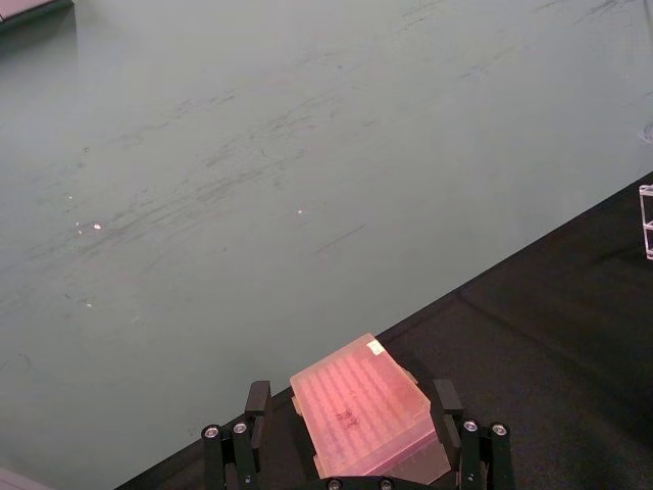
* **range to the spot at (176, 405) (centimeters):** 72.2
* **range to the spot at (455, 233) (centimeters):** 85.5
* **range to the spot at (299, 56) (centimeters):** 67.0
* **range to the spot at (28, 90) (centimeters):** 56.2
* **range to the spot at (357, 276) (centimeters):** 79.6
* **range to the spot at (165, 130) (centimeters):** 62.8
